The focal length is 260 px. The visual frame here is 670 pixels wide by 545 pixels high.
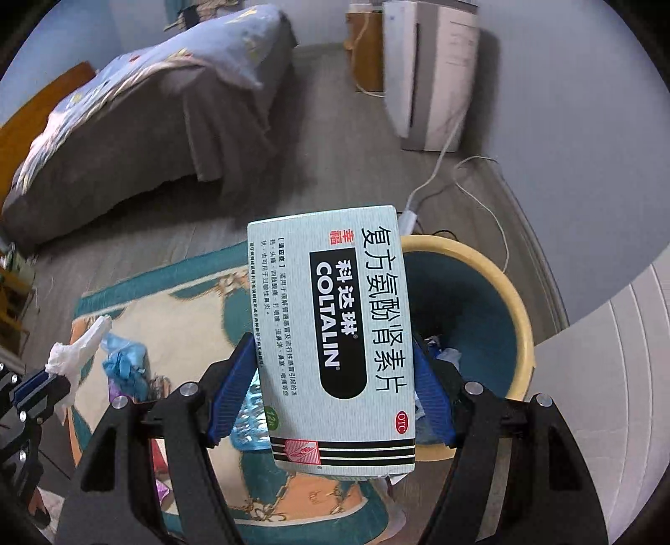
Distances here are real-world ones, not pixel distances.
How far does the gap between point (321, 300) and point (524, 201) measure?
0.734 m

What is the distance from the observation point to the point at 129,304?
1.084 feet

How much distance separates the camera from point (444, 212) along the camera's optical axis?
0.675 meters

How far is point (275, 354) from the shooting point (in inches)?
4.24

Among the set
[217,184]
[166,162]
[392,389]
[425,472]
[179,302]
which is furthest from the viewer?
[217,184]

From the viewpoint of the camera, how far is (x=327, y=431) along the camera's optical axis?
0.100 m

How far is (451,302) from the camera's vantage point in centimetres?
36.1

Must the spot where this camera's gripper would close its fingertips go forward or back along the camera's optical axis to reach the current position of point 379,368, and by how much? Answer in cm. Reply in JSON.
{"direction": "back", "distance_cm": 2.9}

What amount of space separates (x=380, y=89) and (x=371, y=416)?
153.5 cm

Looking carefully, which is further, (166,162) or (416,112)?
(416,112)

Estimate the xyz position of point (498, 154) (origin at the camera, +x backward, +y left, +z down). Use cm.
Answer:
(-63.0, -53.3, -38.0)

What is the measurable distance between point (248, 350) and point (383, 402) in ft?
0.201

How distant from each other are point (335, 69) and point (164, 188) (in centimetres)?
150.5

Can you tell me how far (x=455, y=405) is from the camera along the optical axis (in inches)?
2.66

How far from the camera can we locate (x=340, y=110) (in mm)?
1052

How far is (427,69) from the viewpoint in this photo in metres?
0.560

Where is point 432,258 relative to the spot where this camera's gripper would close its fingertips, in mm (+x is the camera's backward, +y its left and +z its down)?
(-189, -131, -57)

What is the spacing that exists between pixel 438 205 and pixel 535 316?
415mm

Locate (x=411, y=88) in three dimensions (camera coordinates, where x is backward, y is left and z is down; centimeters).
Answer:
(-63.2, -25.2, -58.6)

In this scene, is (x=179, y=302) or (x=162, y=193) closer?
(x=179, y=302)

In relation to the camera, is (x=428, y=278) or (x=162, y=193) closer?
(x=428, y=278)

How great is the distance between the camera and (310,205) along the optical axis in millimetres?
726

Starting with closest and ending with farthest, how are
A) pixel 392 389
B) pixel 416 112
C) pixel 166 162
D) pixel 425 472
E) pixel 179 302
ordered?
1. pixel 392 389
2. pixel 179 302
3. pixel 425 472
4. pixel 166 162
5. pixel 416 112

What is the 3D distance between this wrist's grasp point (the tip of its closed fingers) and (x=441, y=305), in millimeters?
304

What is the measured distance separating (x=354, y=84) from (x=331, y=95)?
231 mm

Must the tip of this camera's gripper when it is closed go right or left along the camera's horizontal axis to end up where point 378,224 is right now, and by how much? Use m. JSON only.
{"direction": "right", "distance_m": 0.019}

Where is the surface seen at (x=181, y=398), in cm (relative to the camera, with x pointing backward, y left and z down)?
(-6.7, 4.9, 4.0)
